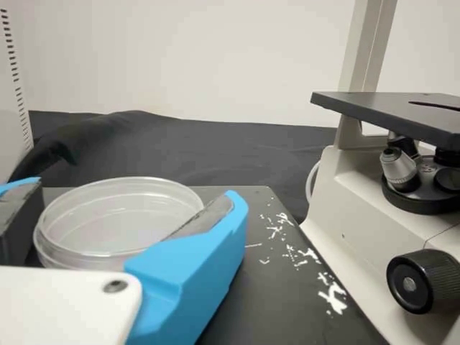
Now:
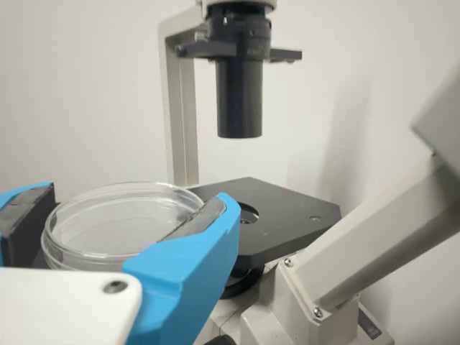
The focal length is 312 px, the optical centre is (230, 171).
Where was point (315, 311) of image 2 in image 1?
out of view
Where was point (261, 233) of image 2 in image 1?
out of view
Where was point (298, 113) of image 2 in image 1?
out of view
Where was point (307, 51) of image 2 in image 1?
out of view
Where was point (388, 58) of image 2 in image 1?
out of view
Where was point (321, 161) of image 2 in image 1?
out of view
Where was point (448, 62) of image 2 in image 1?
out of view
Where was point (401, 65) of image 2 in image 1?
out of view
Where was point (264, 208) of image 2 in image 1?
out of view
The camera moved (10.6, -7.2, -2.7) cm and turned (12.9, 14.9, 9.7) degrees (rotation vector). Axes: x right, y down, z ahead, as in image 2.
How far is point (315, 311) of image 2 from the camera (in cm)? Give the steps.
Match in image 1: out of view, so can't triangulate
Depth ~ 23.4 cm
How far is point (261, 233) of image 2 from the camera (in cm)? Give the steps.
Match in image 1: out of view, so can't triangulate
Depth ~ 28.0 cm
